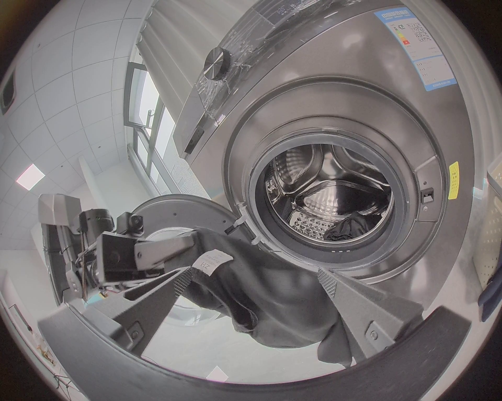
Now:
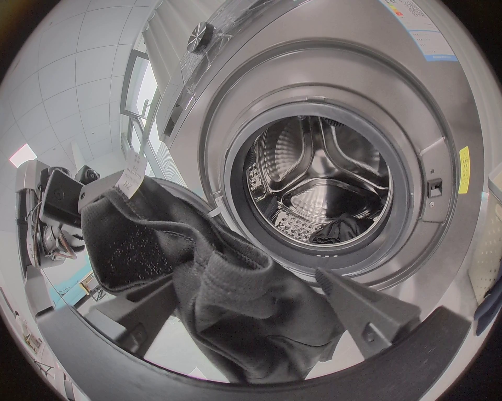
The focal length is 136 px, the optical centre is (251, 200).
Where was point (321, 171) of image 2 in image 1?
[330, 173]
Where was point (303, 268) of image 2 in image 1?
[321, 263]
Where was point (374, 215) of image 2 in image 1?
[382, 210]
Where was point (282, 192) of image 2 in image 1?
[295, 193]
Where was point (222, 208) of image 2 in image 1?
[247, 217]
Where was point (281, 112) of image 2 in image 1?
[301, 140]
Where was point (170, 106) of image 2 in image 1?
[190, 127]
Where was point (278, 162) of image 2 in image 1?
[290, 166]
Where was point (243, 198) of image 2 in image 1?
[264, 206]
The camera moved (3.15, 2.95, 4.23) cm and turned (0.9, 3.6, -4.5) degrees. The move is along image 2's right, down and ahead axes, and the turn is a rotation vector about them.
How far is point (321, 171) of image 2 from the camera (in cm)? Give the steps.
In image 1: (330, 173)
Lens distortion: too large to triangulate
Depth ≈ 42.0 cm
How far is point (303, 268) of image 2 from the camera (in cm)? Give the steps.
In image 1: (321, 263)
Lens distortion: too large to triangulate
Depth ≈ 26.9 cm
